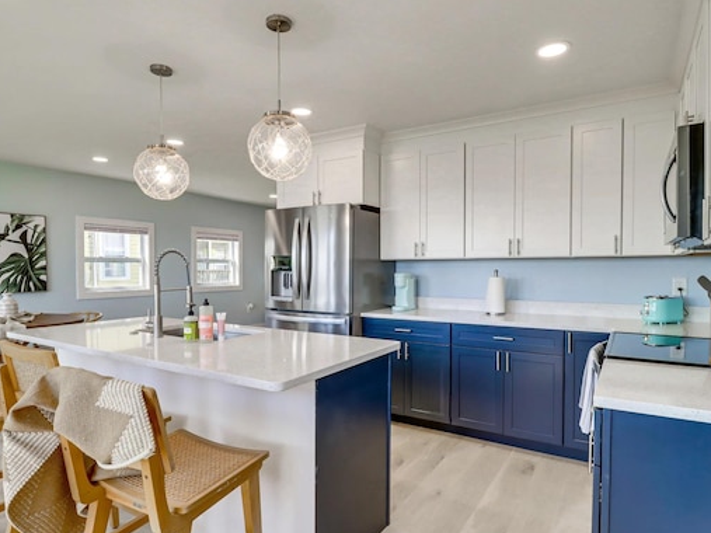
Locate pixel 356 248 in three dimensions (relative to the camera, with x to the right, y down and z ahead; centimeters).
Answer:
(2, -14, 360)

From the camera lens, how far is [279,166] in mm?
2192

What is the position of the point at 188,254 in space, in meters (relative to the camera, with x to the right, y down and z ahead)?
(-2.58, -0.18, 6.73)

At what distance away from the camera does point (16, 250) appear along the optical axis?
482cm

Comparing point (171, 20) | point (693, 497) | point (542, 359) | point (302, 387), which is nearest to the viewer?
point (693, 497)

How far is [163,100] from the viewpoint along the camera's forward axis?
3.12 meters

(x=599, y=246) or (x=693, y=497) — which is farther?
(x=599, y=246)

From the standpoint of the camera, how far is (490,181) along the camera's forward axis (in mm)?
3429

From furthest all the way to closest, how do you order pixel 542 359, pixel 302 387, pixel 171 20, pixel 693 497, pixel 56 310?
pixel 56 310 > pixel 542 359 > pixel 171 20 > pixel 302 387 > pixel 693 497

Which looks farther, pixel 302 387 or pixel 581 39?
pixel 581 39

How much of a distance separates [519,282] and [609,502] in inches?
95.0

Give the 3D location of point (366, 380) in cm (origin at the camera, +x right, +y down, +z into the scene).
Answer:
(5, 50, 185)

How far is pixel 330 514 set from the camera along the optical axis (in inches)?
65.8

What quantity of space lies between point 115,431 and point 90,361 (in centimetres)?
141

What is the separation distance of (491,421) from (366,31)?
2.62 meters

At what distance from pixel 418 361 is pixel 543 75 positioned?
2.15 m

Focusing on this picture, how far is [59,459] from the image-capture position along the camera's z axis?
1.38 metres

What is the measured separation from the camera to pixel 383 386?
1.97m

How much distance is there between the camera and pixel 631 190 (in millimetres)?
2912

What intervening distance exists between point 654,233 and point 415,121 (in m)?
1.93

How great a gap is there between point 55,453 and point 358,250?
8.40ft

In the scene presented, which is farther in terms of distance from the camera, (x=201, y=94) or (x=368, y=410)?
(x=201, y=94)

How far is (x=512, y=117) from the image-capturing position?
10.9ft
